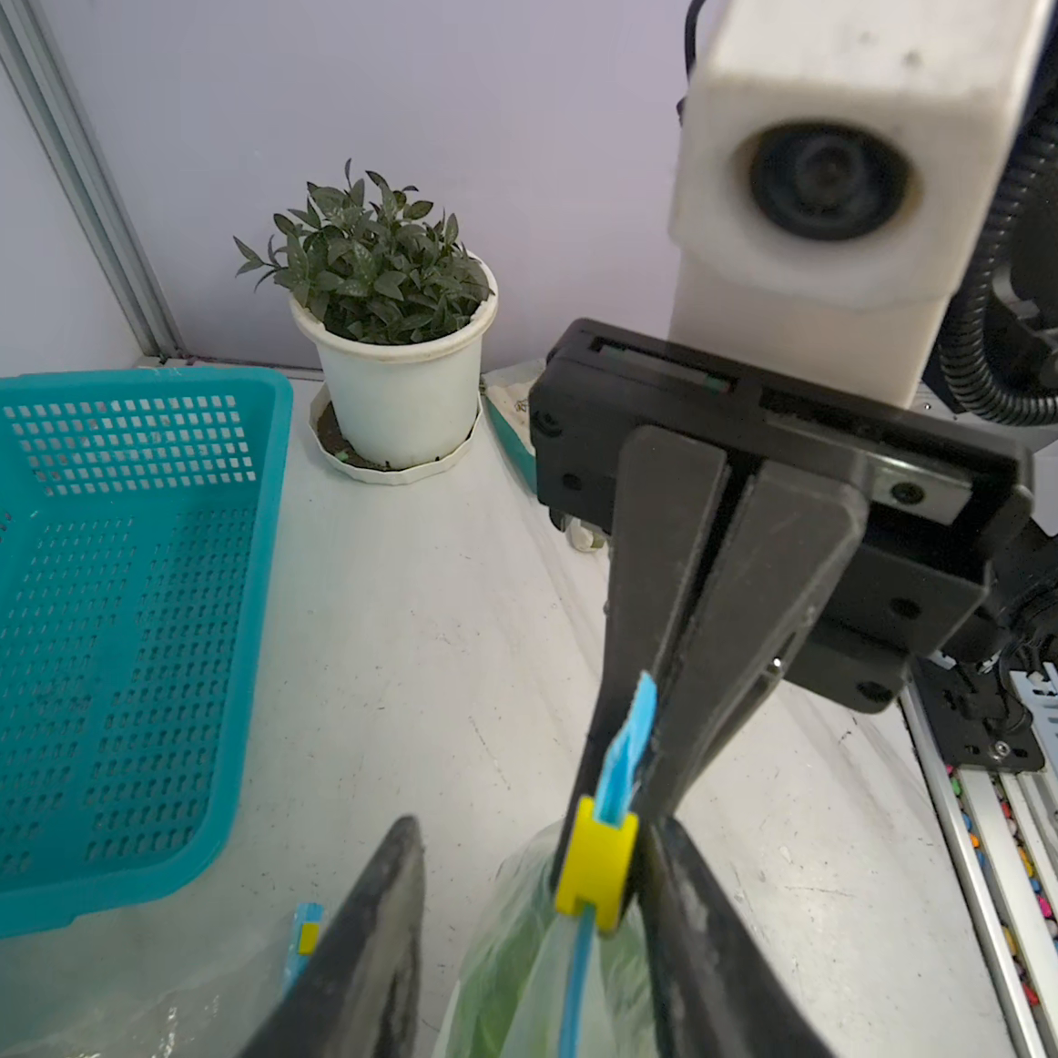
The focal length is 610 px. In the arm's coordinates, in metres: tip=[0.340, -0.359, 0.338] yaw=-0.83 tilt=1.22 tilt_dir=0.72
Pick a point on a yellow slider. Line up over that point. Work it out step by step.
Yellow slider: at (596, 865)
Going straight down, the gripper lands at: (547, 851)
Offset right in the image: about 0.008 m
Offset up in the image: about -0.002 m
Image right, in the arm's axes = (cos(yaw), sin(yaw)) = (cos(-0.83), sin(-0.83)) = (0.675, -0.738)
Image up, in the arm's axes = (-sin(yaw), cos(yaw)) = (0.738, 0.675)
Move = offset right * image right + offset up * image up = 0.008 * (0.675, -0.738) + (-0.002) * (0.738, 0.675) = (0.004, -0.007) m
Goal = tip + move = (0.340, -0.359) + (0.004, -0.007) = (0.344, -0.366) m
Length of the move = sqrt(0.004^2 + (-0.007)^2) = 0.008 m
Already lined up (within 0.02 m)? 0.008 < 0.02, so yes
